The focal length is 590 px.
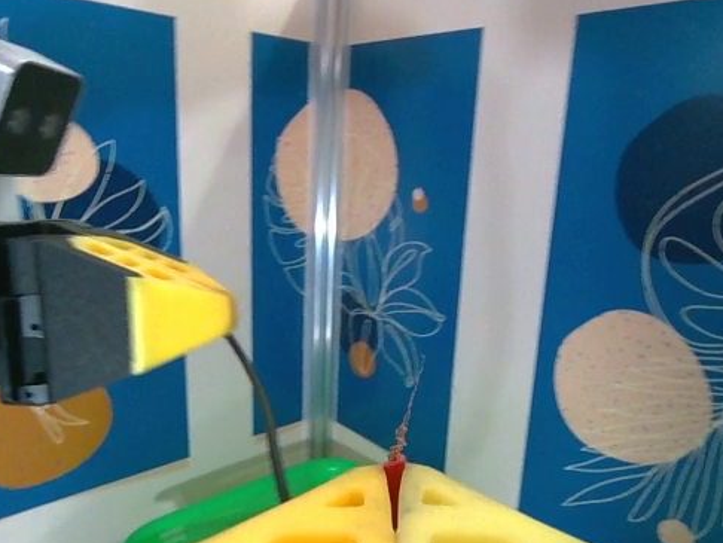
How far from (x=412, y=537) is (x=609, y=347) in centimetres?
61.2

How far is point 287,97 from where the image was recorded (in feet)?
2.90

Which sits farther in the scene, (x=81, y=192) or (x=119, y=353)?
(x=81, y=192)

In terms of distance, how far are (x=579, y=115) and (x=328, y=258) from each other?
463 mm

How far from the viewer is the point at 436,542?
7.0cm

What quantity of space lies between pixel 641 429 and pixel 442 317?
293 millimetres

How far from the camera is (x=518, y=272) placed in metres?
0.70

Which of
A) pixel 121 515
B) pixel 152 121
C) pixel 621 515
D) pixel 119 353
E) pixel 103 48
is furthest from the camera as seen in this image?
pixel 121 515

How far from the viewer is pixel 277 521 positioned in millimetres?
74

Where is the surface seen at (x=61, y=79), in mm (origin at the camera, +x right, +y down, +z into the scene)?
(-108, -69, 217)

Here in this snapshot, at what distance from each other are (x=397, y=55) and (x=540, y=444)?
1.808 ft

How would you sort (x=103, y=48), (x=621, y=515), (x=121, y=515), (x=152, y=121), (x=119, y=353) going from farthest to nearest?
(x=121, y=515)
(x=152, y=121)
(x=103, y=48)
(x=621, y=515)
(x=119, y=353)

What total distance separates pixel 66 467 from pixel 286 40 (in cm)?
65.9

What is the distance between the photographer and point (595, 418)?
25.23 inches

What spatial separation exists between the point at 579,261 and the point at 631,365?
125mm

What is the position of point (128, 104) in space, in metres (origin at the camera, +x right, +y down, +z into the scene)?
(-0.287, -0.206, 0.740)

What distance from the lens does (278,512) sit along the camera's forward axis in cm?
7.8

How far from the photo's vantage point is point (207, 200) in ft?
2.73

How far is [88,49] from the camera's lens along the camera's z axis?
0.70 meters

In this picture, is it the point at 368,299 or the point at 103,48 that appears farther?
the point at 368,299

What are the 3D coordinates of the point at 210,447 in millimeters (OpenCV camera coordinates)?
(-233, 271, 903)

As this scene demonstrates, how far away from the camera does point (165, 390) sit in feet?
2.75

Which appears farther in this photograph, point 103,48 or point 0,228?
point 103,48
